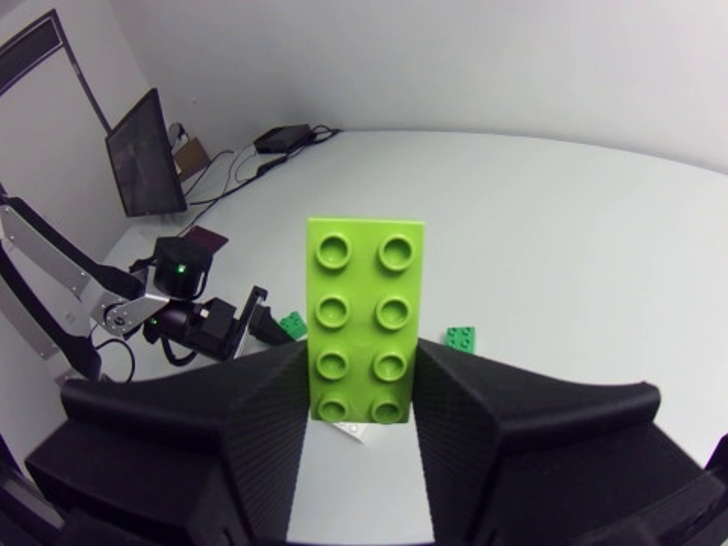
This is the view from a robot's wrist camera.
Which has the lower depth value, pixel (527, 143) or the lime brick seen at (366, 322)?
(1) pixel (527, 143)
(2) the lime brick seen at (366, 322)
(2) the lime brick seen at (366, 322)
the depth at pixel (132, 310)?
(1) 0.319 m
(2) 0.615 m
(1) 0.319 m
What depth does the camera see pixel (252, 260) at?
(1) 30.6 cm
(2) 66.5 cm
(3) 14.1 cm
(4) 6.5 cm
(2) 66.5 cm
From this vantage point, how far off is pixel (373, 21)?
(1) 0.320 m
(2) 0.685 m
(2) 0.685 m
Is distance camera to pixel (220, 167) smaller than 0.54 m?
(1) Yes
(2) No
(2) No
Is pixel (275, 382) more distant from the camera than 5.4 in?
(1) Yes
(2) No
(2) No
